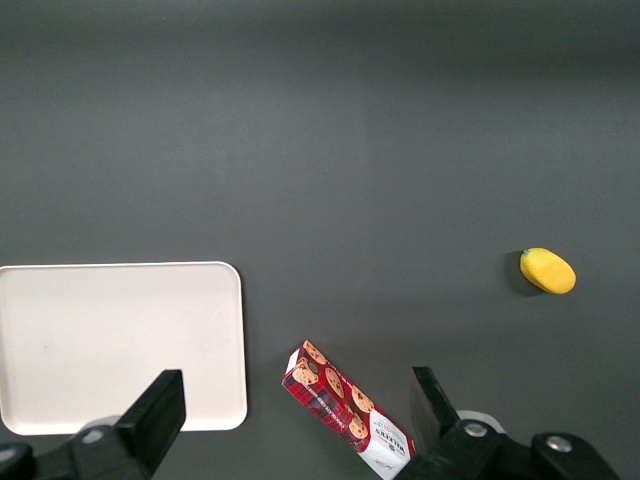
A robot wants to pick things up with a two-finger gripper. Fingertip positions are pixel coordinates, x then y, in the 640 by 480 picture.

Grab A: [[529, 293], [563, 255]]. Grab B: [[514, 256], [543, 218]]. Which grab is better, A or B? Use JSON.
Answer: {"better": "A", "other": "slips"}

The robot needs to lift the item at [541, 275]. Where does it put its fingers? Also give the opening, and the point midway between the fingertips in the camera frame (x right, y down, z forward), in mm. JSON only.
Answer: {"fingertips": [[527, 288], [556, 251]], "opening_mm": 69, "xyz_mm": [323, 37, 571]}

